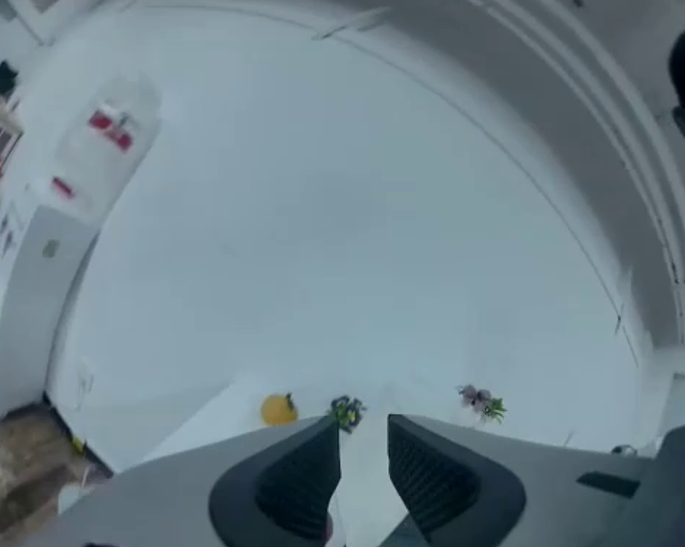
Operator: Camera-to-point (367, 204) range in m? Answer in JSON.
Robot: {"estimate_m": 0.73}
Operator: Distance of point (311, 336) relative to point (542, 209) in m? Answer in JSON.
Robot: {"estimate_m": 1.22}
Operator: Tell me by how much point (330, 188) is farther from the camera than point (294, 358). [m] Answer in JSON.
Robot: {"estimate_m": 0.11}
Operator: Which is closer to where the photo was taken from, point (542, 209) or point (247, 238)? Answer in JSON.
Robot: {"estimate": "point (247, 238)"}
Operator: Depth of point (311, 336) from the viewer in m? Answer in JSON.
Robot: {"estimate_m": 0.63}
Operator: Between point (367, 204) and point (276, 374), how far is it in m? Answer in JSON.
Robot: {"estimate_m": 0.60}
